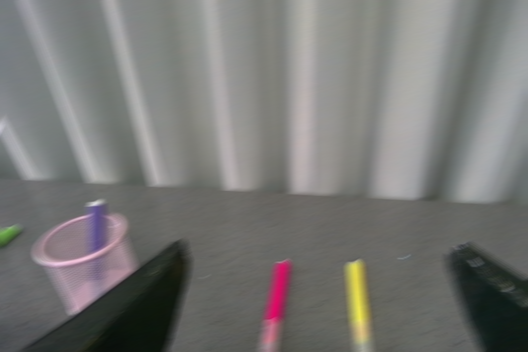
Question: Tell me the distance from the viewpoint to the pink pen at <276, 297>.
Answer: Depth: 41.6 cm.

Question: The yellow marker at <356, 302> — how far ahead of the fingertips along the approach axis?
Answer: 20.1 cm more.

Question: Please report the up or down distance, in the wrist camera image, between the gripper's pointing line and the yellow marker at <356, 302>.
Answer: Looks like 26.0 cm down.

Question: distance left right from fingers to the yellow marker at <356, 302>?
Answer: About 7.1 cm to the right, I think.

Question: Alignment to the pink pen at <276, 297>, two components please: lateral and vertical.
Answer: 2.3 cm to the left and 26.3 cm down to line up with the pink pen at <276, 297>.

